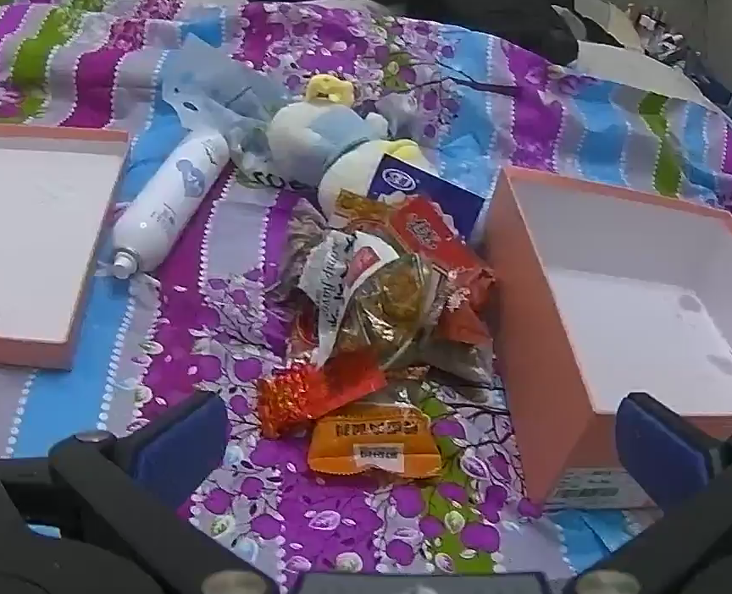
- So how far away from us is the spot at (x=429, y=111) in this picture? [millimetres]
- about 854 mm
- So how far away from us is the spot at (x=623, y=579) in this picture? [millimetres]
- about 62 mm
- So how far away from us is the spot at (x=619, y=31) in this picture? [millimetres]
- about 1654 mm
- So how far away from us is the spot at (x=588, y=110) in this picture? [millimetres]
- about 918 mm
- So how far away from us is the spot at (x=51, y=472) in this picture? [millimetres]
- about 88 mm
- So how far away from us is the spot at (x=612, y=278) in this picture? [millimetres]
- about 722 mm
